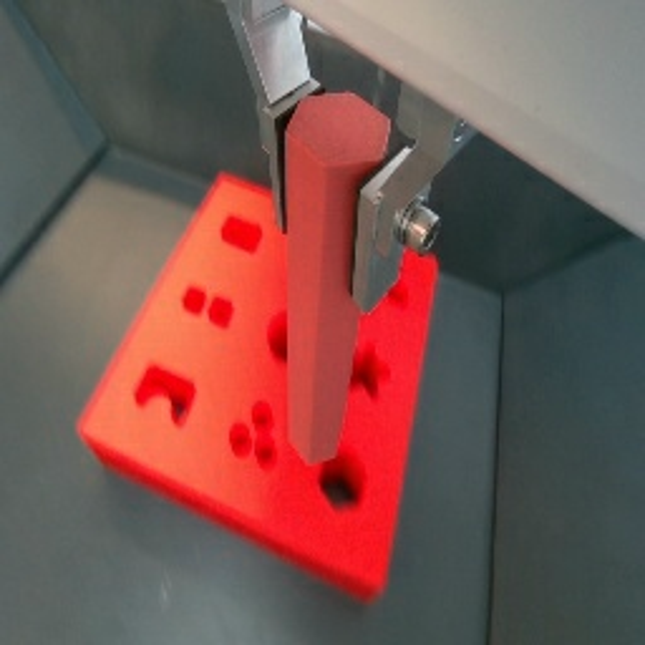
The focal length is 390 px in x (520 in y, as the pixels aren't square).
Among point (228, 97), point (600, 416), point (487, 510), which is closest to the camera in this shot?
point (600, 416)

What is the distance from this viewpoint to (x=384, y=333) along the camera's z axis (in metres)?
0.338

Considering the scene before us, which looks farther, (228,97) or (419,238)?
(228,97)

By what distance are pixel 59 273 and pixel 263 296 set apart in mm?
225

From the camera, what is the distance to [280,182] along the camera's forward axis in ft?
0.466

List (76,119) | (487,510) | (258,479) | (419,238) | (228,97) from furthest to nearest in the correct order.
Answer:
1. (76,119)
2. (228,97)
3. (487,510)
4. (258,479)
5. (419,238)

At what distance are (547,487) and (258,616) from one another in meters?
0.232

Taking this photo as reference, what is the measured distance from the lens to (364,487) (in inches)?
11.14

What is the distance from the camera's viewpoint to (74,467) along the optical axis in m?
0.319

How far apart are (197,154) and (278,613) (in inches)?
14.62

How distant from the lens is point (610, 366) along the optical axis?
31.1cm

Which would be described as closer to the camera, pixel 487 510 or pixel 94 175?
pixel 487 510

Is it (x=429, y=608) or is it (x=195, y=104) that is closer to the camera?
(x=429, y=608)

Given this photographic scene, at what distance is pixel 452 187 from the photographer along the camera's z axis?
0.393m

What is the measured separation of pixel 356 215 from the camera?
13.2 centimetres

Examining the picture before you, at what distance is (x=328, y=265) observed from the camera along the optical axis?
14.2cm

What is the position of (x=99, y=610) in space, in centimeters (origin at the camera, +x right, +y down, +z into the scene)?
(-15.4, 15.5, 27.8)

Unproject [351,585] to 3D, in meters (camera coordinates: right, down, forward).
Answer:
(0.025, 0.139, 0.274)

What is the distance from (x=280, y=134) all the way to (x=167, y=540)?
0.262 meters

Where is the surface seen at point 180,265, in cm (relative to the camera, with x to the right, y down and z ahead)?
(-12.1, -3.8, 35.3)

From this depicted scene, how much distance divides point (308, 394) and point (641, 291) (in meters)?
0.308

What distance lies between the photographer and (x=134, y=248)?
0.421 m

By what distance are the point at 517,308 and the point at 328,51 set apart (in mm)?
271
